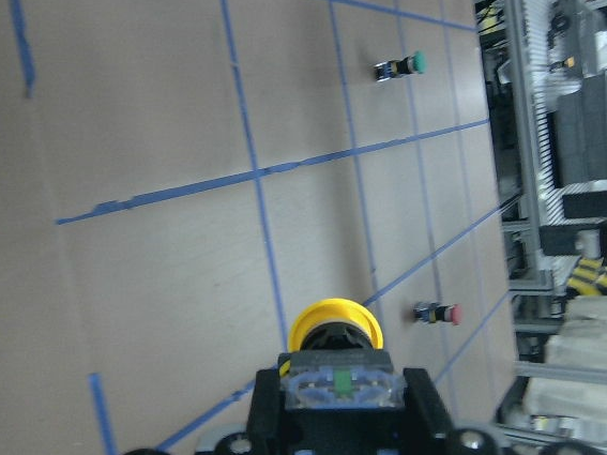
Of point (172, 150) and the cap located at (333, 308), which lies nearer to the camera?
Answer: The cap located at (333, 308)
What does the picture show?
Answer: A gripper at a yellow ring-shaped object above a pale surface with blue grid lines and two small cylinders.
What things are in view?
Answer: Gripper, yellow ring, two small cylinders, blue lines, metal frame
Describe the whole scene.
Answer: A dark gripper reaches in from the bottom over a pale brown surface marked with a grid of blue lines, with a yellow ring-shaped object at its tip. Two small dark cylinders lie on the surface, one with a green end and one with a red end. Metal framing and other equipment run along the right side.
Check whether the distance from the camera to point (241, 254) is below 30 cm. (Y/N)
Answer: N
